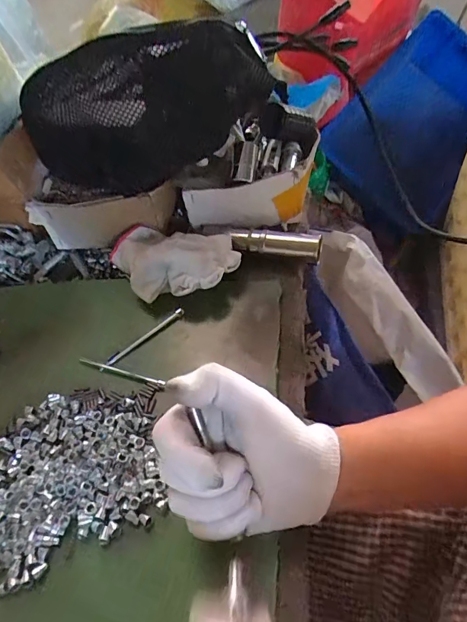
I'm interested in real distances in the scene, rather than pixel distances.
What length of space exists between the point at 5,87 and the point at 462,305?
707mm

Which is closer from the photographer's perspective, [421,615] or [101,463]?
[101,463]

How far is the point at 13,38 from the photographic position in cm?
130.8

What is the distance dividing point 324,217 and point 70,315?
2.266 feet

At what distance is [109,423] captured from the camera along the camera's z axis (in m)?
0.33

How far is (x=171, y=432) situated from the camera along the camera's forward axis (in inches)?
8.98

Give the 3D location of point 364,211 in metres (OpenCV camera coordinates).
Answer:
(0.295, -0.223, 0.937)

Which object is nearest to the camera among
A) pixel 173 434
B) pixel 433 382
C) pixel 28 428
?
pixel 173 434

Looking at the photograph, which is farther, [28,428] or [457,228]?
[457,228]

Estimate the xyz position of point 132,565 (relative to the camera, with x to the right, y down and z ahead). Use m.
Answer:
(-0.065, 0.164, 0.268)

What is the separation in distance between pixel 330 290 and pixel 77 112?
456mm

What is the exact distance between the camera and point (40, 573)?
27.2cm

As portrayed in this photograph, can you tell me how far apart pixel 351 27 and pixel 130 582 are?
0.84 m

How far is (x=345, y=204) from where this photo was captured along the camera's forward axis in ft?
3.04

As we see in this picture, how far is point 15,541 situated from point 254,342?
9.03 inches

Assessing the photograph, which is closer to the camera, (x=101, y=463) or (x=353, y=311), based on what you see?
(x=101, y=463)

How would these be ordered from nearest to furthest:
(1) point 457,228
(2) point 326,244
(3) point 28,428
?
(3) point 28,428 < (2) point 326,244 < (1) point 457,228

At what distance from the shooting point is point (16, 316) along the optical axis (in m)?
0.41

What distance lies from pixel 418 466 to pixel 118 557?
0.676 ft

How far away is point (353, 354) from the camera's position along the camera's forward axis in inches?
23.23

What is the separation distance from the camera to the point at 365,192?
90.3 cm

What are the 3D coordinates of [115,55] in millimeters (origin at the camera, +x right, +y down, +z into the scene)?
(-110, -238, 389)

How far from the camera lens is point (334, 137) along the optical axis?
2.918ft
